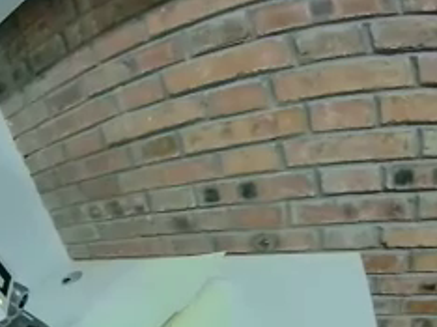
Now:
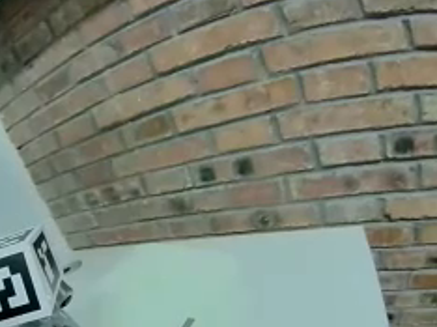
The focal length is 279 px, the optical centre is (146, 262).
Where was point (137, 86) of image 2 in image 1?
[148, 105]
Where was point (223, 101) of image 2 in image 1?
[231, 126]
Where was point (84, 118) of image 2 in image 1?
[93, 133]
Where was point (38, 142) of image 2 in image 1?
[45, 153]
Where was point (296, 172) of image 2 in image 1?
[297, 198]
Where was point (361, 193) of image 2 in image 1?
[359, 221]
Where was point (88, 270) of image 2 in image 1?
[88, 281]
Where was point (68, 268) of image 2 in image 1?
[66, 278]
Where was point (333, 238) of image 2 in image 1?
[330, 262]
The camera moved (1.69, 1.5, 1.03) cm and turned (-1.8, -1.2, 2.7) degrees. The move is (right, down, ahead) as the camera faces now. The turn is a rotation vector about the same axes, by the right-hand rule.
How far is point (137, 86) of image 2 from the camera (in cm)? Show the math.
Same point in image 1: (148, 105)
Lens distortion: too large to triangulate
Estimated depth ≈ 50.2 cm
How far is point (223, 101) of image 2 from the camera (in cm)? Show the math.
Same point in image 1: (231, 126)
Lens distortion: too large to triangulate
Estimated depth ≈ 45.4 cm
